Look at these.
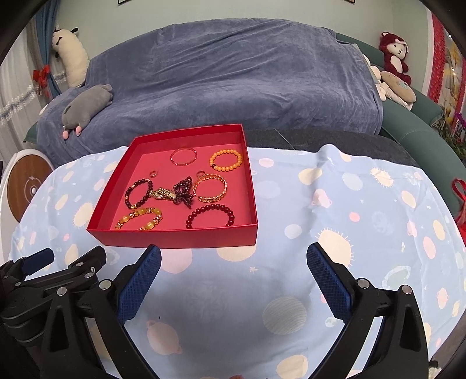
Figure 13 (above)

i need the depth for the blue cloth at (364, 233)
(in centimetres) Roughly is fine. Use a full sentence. The distance from the camera to the blue cloth at (364, 233) is 22 centimeters.
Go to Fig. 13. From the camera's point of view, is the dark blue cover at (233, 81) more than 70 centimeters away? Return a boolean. true
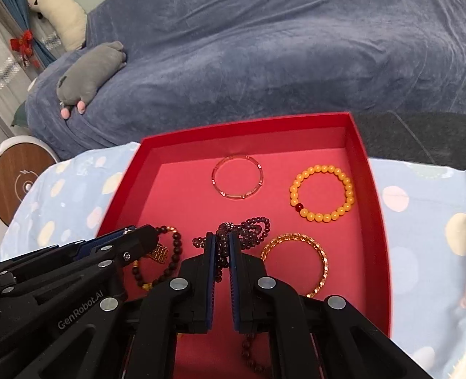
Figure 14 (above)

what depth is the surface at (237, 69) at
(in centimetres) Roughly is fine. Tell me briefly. The scene depth at the surface at (237, 69) is 61 centimeters.
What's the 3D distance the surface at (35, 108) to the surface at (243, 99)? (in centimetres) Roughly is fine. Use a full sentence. Between the surface at (35, 108) and the surface at (243, 99), the distance is 105 centimeters.
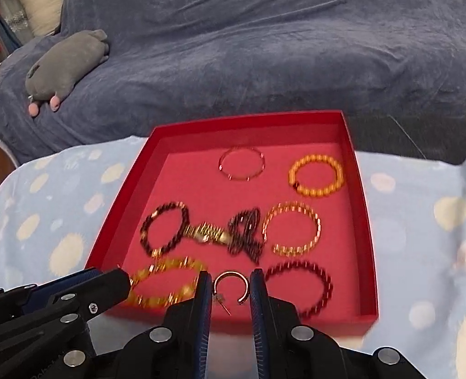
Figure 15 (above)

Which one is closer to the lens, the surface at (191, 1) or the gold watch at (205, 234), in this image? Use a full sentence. Of the surface at (191, 1) and the gold watch at (205, 234), nearest the camera position is the gold watch at (205, 234).
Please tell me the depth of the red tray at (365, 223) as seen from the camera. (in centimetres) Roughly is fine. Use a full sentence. The distance between the lens and the red tray at (365, 223) is 20 centimeters.
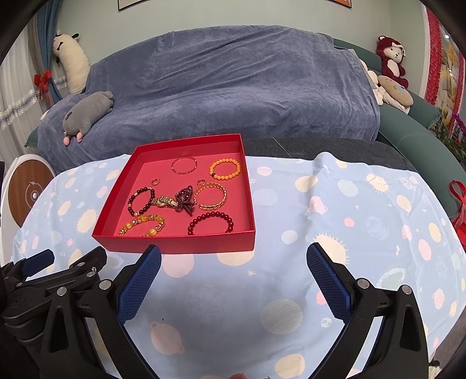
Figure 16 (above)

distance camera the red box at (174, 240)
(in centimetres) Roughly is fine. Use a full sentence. Along the camera's viewing axis, the red box at (174, 240) is 21 centimeters out.
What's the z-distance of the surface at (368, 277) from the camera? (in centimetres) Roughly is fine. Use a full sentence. In this image, the depth of the surface at (368, 277) is roughly 18 centimeters.
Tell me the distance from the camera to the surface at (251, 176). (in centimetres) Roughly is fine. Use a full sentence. Looking through the camera, the surface at (251, 176) is about 34 centimeters away.
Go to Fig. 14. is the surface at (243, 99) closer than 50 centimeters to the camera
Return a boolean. false
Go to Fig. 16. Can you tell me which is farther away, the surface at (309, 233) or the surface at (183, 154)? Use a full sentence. Measured from the camera, the farther of the surface at (309, 233) and the surface at (183, 154) is the surface at (183, 154).
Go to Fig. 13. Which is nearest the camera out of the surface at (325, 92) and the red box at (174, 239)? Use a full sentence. Comparing how far the surface at (325, 92) and the red box at (174, 239) are from the camera, the nearer is the red box at (174, 239).
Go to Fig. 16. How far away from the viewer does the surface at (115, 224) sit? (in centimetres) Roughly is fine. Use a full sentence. Along the camera's viewing axis, the surface at (115, 224) is 27 centimeters out.
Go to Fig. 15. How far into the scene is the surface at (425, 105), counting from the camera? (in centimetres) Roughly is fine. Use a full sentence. From where the picture was taken, the surface at (425, 105) is about 68 centimeters away.
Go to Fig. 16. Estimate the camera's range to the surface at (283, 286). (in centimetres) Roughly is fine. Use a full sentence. Measured from the camera, the surface at (283, 286) is 20 centimeters away.
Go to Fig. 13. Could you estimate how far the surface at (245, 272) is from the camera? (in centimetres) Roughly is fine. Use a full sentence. The camera sees the surface at (245, 272) at a depth of 20 centimeters.
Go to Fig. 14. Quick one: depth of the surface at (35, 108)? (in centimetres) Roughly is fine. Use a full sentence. Relative to the camera, the surface at (35, 108) sits at a depth of 76 centimeters.
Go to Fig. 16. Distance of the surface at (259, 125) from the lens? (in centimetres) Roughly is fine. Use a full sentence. Measured from the camera, the surface at (259, 125) is 81 centimeters away.
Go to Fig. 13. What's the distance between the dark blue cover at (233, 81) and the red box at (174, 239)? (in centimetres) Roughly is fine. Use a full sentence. Measured in 3D, the distance from the dark blue cover at (233, 81) to the red box at (174, 239) is 96 centimeters.
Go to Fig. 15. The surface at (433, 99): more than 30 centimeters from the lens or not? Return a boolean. true
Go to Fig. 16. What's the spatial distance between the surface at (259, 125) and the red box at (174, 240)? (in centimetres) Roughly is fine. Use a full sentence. From the surface at (259, 125) to the red box at (174, 240) it is 74 centimeters.
